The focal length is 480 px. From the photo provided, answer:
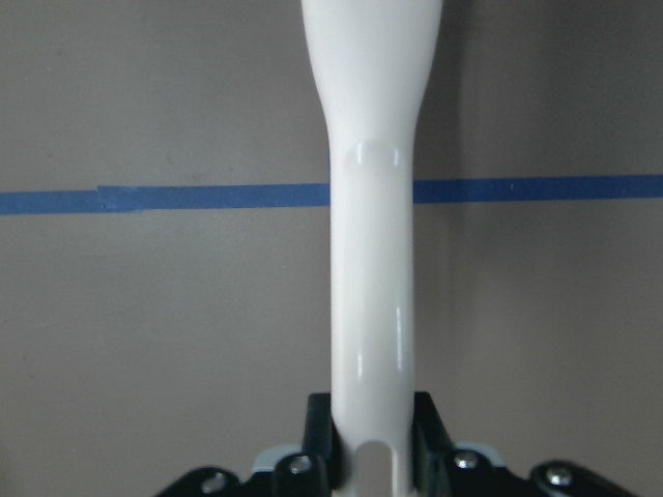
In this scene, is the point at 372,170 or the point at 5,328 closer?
the point at 372,170

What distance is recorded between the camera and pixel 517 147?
0.194 m

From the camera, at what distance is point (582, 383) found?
23.1 cm

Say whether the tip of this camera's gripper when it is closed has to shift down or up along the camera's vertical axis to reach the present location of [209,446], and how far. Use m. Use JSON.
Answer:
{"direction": "down", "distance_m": 0.043}

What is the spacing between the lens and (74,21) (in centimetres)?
17.9

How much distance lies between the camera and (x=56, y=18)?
0.586 ft

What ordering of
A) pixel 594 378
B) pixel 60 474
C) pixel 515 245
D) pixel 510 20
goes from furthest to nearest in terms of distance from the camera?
pixel 60 474 > pixel 594 378 > pixel 515 245 > pixel 510 20

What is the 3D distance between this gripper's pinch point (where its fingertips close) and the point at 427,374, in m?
0.077

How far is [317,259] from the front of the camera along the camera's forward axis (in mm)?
210

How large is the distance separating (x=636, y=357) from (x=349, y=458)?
0.166m

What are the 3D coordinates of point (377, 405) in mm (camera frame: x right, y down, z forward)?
(11, 45, 135)

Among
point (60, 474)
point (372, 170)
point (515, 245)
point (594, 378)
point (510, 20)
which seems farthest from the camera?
point (60, 474)

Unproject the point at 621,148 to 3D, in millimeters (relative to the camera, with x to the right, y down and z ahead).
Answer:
(115, -39, 193)

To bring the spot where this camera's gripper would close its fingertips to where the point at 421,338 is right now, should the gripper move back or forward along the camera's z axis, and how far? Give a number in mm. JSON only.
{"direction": "forward", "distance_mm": 64}

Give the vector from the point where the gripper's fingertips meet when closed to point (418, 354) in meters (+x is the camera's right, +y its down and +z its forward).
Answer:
(0.027, -0.008, 0.067)

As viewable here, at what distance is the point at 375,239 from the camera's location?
0.135 m

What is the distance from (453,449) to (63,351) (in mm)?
193

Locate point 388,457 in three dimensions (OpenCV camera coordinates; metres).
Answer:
(0.015, 0.062, 0.139)

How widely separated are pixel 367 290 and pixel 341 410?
0.036m

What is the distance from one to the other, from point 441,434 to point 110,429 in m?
0.188

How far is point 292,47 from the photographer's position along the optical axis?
0.181 meters

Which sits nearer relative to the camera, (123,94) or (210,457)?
(123,94)

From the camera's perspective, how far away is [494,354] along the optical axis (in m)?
0.226

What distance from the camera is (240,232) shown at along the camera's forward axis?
206 millimetres

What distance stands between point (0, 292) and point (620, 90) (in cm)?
27.8

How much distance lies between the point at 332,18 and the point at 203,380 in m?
0.174
